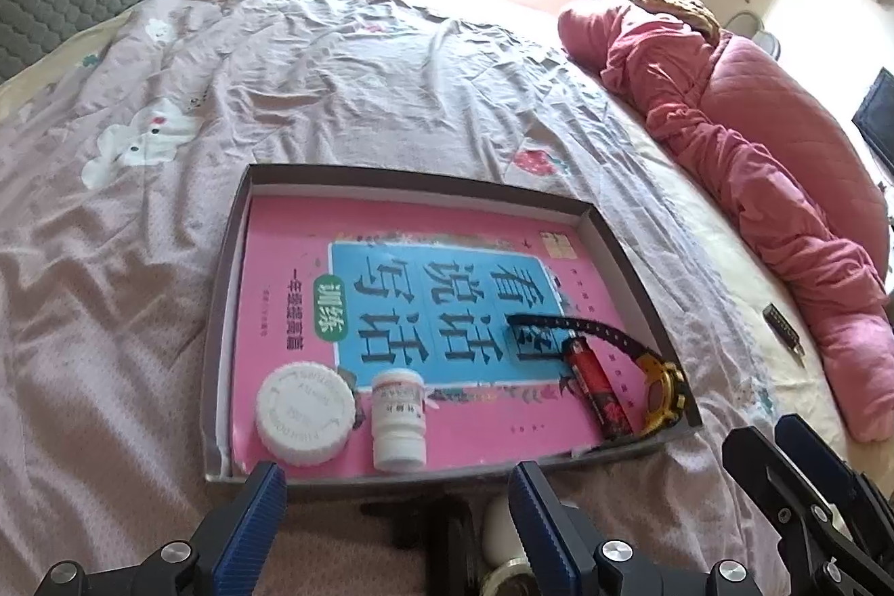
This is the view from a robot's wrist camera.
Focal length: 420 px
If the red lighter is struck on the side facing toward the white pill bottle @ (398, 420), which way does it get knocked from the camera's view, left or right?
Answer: right
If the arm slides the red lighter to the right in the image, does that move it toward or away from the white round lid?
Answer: away from
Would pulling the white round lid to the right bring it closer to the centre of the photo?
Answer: yes
